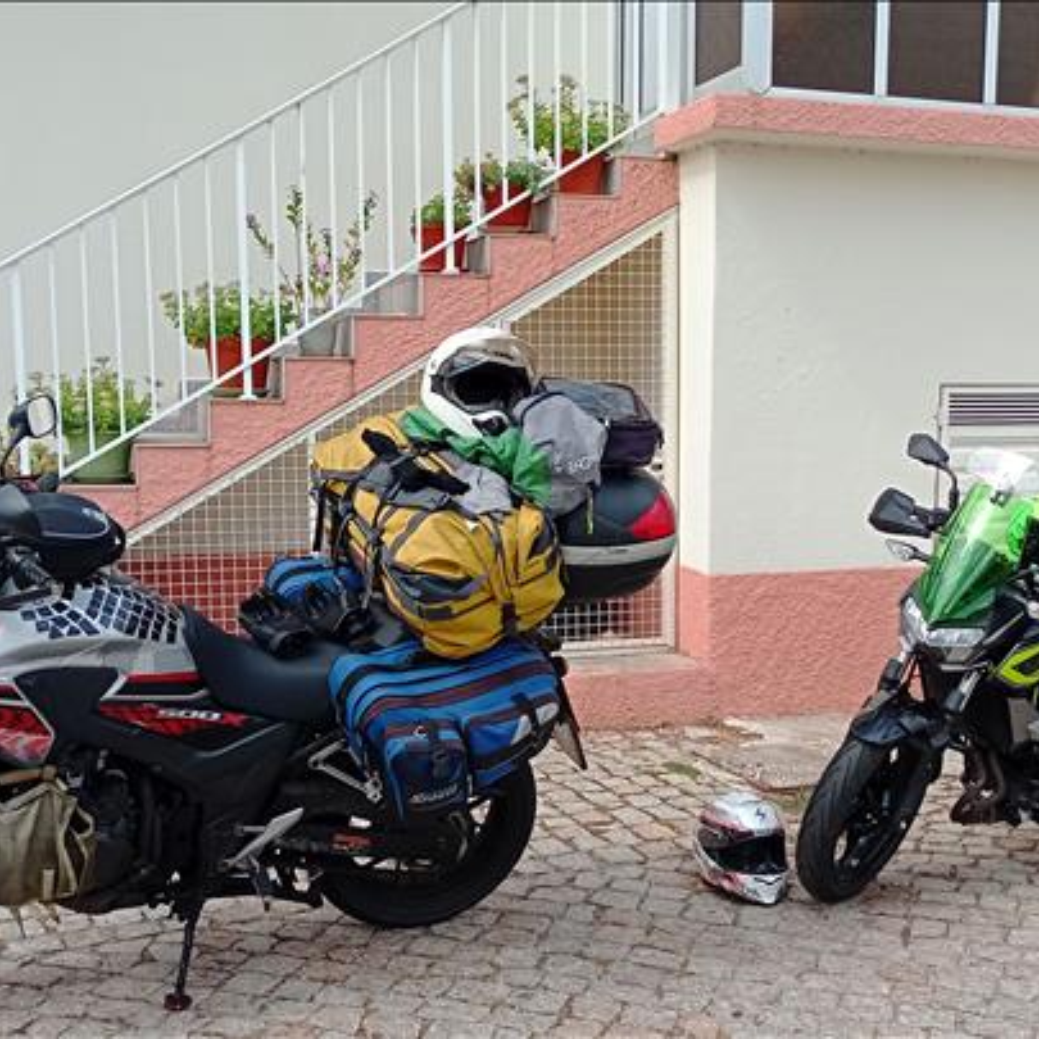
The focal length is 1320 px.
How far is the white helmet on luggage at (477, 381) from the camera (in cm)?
341.0
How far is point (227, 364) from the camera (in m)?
5.80
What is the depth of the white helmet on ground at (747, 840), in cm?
394.5
